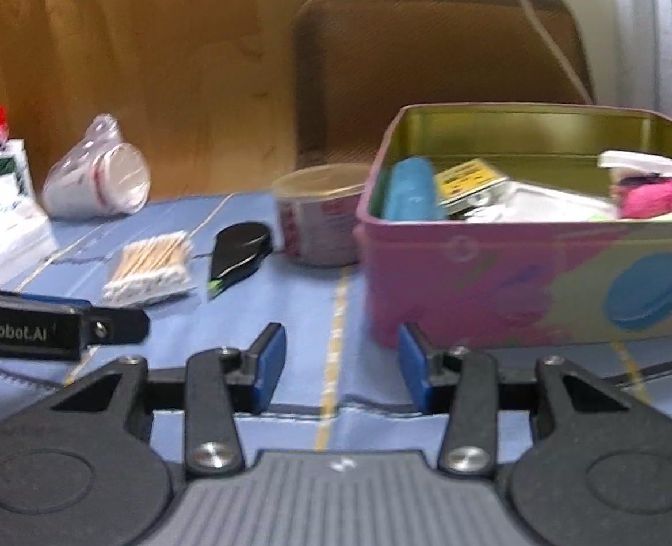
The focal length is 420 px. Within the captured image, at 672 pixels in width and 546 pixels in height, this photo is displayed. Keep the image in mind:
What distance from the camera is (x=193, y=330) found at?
0.851ft

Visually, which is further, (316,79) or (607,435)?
(316,79)

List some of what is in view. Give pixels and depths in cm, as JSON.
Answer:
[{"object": "brown chair", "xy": [436, 57], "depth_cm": 44.8}, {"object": "round can", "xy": [319, 221], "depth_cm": 29.4}]

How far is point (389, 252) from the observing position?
194 mm

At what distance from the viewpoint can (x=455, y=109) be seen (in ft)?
1.418

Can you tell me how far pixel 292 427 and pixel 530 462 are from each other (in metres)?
0.145

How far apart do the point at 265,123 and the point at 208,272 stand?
0.985ft

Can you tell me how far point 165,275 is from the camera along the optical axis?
0.286 meters

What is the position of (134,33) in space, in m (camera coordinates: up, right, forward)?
(0.321, -0.280, 0.473)

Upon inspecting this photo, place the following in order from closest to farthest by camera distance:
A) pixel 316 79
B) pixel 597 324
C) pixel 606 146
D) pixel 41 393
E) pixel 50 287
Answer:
pixel 597 324 → pixel 41 393 → pixel 50 287 → pixel 606 146 → pixel 316 79

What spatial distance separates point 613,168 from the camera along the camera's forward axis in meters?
0.268

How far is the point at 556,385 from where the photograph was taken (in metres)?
0.076

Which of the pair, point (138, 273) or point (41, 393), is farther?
point (138, 273)

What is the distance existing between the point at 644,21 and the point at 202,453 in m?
0.666

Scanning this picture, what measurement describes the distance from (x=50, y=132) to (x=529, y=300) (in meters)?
0.691

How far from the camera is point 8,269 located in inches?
13.47

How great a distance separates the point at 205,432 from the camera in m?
0.065

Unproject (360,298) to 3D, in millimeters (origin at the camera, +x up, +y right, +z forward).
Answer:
(-16, 15, 267)
